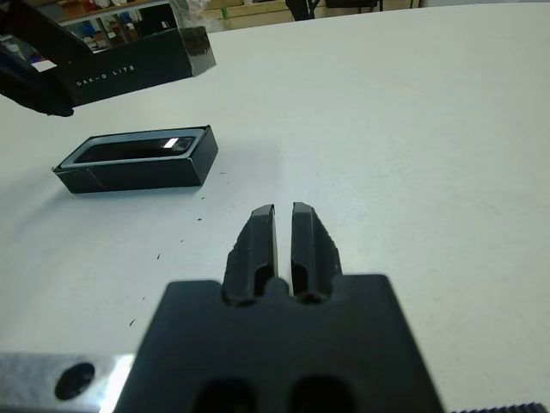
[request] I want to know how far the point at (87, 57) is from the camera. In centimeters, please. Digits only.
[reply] 16.6
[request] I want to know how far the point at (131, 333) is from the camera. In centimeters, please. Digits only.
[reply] 13.5
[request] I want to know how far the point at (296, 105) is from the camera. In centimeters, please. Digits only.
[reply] 28.8
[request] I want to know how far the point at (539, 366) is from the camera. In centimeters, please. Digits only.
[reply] 10.0
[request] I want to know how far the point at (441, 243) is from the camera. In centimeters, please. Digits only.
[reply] 14.5
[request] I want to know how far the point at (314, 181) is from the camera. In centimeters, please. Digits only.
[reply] 19.5
